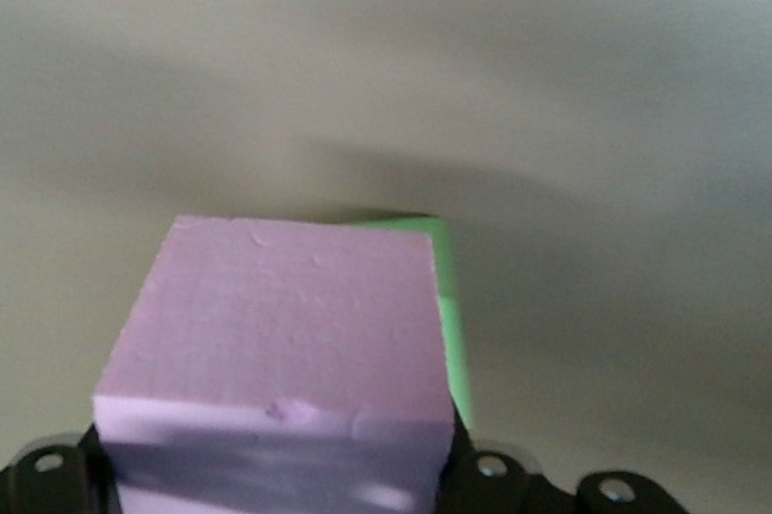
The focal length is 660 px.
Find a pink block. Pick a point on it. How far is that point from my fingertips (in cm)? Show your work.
Where the fingertips would meet: at (288, 420), depth ≈ 16.4 cm
Pink block: at (274, 402), depth ≈ 11.0 cm
Forward = object depth − fingertip depth = 11.0 − 16.4 = -5.4 cm
Right of the fingertips ≈ 0.1 cm
Down from the fingertips ≈ -2.3 cm
Total distance = √(forward² + right² + down²) = √((-5.4)² + 0.1² + (-2.3)²) = 5.9 cm
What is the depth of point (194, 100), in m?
0.27
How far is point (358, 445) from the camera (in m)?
0.11
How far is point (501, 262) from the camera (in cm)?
28.6
